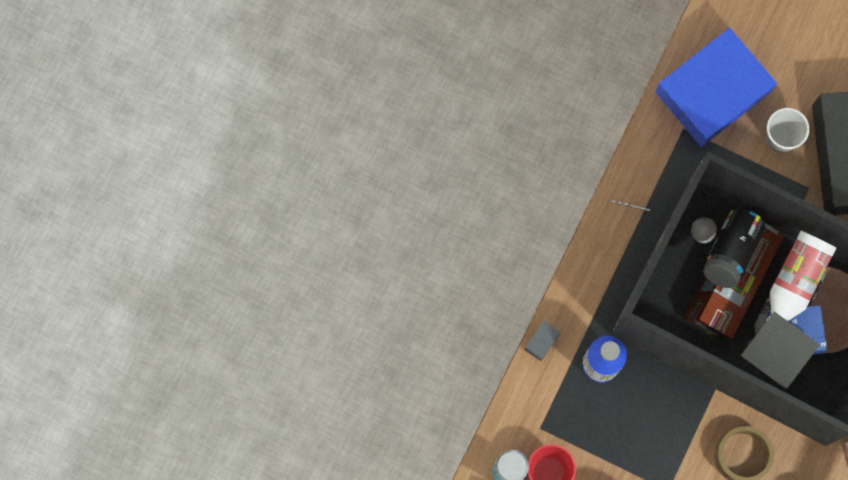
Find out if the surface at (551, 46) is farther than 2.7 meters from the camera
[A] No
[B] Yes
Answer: [B] Yes
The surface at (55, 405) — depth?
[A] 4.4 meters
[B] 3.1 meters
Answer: [A] 4.4 meters
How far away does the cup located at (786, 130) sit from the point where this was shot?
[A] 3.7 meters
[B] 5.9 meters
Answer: [A] 3.7 meters
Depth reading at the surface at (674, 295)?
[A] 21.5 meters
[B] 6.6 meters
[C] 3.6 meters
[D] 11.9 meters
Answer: [C] 3.6 meters
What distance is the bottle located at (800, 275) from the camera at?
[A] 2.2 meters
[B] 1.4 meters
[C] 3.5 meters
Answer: [C] 3.5 meters
